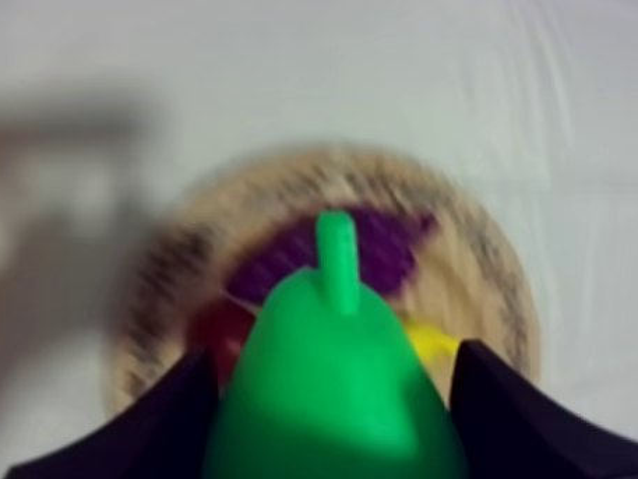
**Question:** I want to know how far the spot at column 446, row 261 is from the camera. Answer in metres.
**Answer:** It's roughly 0.390 m from the lens.

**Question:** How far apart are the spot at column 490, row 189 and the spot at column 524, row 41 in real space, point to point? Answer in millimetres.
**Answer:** Close to 141 mm.

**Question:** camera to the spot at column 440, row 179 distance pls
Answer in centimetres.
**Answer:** Roughly 39.2 cm from the viewpoint.

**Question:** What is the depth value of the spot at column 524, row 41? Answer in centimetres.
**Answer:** 42.5 cm, roughly.

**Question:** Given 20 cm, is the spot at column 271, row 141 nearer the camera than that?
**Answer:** No

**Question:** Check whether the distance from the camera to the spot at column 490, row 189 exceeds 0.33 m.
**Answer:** Yes

